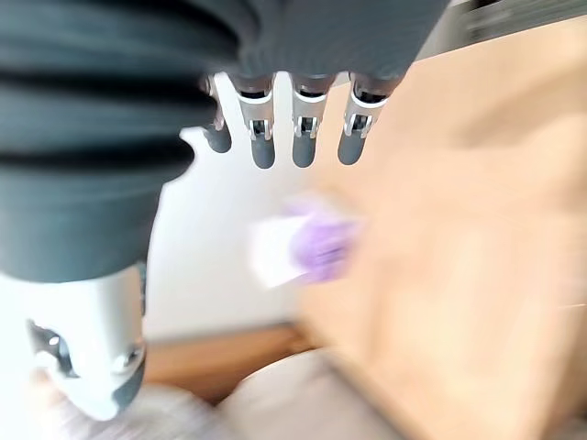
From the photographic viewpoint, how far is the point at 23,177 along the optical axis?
0.169ft

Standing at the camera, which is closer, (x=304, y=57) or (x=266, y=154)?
(x=304, y=57)

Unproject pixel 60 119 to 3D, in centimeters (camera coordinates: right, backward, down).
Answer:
(-3.8, -4.6, -1.9)

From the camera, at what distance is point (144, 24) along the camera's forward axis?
38 mm

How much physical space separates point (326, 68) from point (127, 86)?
0.135ft

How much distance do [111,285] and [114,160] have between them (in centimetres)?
6.1

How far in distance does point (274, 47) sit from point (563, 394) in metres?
0.316

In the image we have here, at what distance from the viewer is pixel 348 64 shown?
6.3 cm

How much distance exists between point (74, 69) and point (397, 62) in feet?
0.212

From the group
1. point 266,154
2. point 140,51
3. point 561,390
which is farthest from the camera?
point 561,390

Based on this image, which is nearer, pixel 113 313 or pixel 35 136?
pixel 35 136

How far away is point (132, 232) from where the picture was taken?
8.8 centimetres

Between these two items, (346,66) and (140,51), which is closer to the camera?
(140,51)

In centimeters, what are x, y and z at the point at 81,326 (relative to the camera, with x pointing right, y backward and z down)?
(-7.7, -10.3, 3.6)

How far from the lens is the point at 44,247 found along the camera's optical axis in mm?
79

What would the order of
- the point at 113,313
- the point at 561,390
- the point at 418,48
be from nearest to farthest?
1. the point at 418,48
2. the point at 113,313
3. the point at 561,390

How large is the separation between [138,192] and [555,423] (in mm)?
340

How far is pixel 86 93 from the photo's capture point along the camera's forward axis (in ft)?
0.143

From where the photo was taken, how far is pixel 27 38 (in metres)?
0.035

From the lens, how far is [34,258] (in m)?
0.081

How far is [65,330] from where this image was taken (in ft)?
0.346

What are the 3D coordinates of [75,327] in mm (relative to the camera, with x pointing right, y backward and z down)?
(-79, -104, 36)

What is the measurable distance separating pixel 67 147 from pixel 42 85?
1.3 cm
